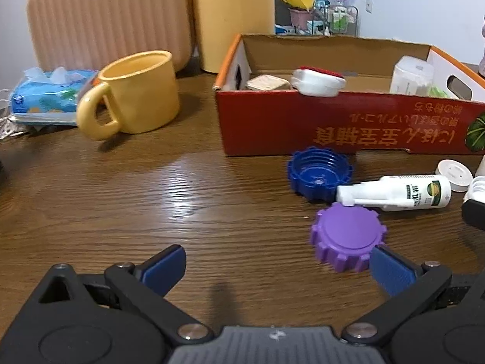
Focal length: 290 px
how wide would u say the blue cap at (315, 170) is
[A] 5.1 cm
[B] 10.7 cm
A

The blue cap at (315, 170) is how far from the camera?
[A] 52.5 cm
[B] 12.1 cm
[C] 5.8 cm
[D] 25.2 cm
D

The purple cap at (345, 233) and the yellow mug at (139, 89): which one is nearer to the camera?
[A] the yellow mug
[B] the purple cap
B

